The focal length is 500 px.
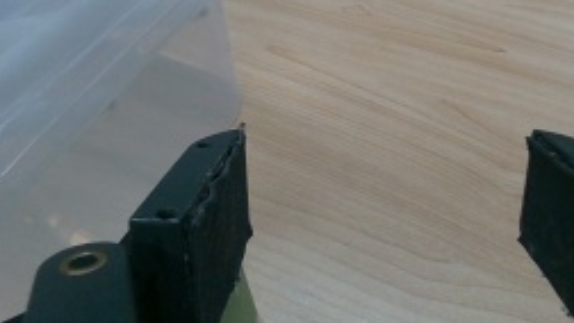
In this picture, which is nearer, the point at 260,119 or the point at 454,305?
the point at 454,305

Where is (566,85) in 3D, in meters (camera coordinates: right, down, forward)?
(0.171, -0.047, 0.283)

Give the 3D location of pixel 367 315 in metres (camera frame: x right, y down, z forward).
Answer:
(0.037, 0.068, 0.221)

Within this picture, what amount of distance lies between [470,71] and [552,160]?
0.229m

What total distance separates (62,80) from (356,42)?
200mm

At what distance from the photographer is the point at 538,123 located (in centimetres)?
27.0

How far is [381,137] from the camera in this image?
0.899 ft

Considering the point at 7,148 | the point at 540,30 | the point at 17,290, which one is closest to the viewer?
the point at 7,148

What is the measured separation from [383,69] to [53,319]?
26.9 centimetres

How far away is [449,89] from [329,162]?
90 millimetres

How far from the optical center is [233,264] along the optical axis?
0.092 meters

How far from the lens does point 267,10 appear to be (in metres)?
0.343

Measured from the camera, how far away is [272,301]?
230 mm

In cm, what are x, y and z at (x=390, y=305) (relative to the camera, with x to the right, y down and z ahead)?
(4.7, 6.5, 22.3)

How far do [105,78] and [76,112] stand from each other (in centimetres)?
1.5

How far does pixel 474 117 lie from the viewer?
0.276m

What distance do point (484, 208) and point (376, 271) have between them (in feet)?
0.214

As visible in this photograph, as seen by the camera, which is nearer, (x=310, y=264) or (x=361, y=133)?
(x=310, y=264)

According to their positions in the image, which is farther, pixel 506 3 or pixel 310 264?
pixel 506 3

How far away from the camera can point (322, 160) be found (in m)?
0.269

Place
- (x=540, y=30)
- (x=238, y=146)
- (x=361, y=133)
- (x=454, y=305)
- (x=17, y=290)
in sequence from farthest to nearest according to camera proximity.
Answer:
(x=540, y=30) > (x=361, y=133) > (x=17, y=290) > (x=454, y=305) > (x=238, y=146)

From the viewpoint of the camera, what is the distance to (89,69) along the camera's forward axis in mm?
170

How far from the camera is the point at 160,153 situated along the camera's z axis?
0.825 ft
